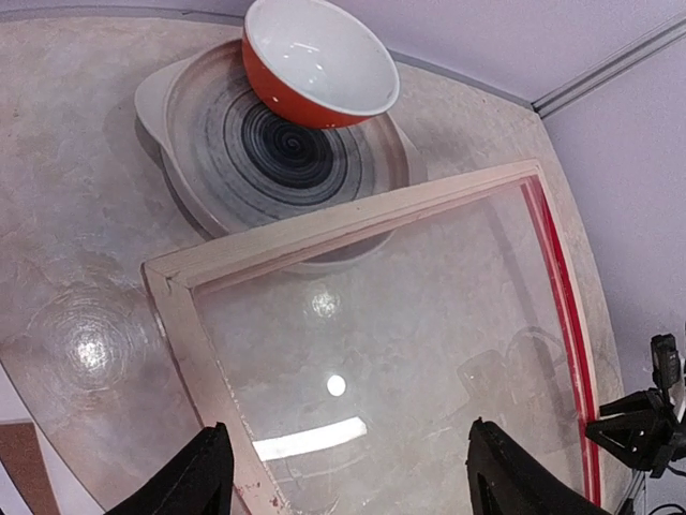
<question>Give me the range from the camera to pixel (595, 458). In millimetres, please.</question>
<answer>Depth: 324 millimetres.</answer>
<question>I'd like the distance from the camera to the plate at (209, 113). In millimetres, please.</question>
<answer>The plate at (209, 113) sits about 225 millimetres away.</answer>
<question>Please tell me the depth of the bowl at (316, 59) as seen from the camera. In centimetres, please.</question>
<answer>About 25.7 centimetres from the camera.</answer>
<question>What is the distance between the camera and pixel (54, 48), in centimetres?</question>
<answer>It's roughly 18.2 centimetres from the lens.</answer>
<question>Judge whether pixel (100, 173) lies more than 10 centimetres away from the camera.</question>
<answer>Yes</answer>
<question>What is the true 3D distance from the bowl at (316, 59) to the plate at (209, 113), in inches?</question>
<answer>Straight line: 3.6 inches.</answer>
